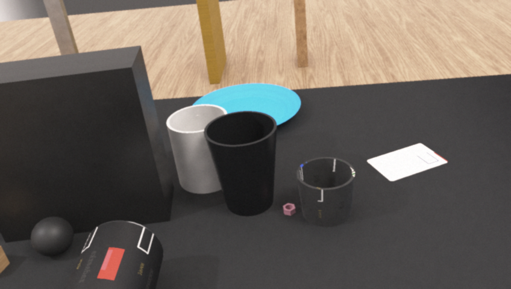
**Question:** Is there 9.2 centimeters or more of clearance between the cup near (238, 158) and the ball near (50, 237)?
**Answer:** Yes.

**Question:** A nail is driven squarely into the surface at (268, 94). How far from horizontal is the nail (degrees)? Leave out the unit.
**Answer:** 63

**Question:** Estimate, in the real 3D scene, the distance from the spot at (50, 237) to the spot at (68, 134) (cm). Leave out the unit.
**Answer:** 11.0

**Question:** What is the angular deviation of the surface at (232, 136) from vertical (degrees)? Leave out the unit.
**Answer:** 7

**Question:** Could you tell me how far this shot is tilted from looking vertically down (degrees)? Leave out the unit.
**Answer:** 60

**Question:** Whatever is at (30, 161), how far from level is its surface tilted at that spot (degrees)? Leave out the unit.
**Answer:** 90

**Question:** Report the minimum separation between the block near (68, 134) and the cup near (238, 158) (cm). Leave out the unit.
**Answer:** 5.5

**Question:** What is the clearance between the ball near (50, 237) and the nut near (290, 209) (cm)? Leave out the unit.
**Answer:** 23.4

